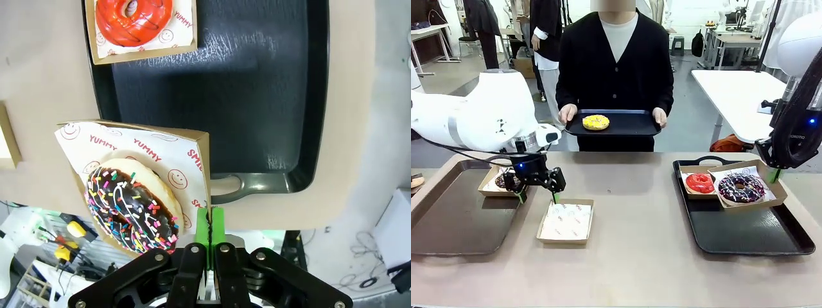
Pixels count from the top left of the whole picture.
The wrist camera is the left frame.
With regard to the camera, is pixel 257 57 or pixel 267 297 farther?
pixel 257 57

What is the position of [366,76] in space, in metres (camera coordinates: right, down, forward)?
(0.212, -0.110, 0.242)

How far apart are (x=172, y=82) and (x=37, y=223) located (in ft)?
2.63

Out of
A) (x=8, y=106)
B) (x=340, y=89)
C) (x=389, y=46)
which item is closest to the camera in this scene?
(x=340, y=89)

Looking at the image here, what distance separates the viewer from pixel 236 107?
0.948 feet

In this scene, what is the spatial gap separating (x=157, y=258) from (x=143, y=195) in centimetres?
5.5

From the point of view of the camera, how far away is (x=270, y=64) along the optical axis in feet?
0.84

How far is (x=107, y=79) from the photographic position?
280mm

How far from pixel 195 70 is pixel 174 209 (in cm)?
18.5

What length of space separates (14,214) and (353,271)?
264.3cm

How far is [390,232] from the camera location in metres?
1.28

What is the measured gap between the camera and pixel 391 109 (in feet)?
3.31

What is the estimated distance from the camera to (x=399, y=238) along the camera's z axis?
1151 millimetres

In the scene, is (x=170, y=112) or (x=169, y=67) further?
(x=170, y=112)

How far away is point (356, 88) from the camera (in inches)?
9.97

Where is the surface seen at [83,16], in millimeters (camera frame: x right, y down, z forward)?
(-152, -178, 222)

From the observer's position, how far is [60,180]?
0.41 metres
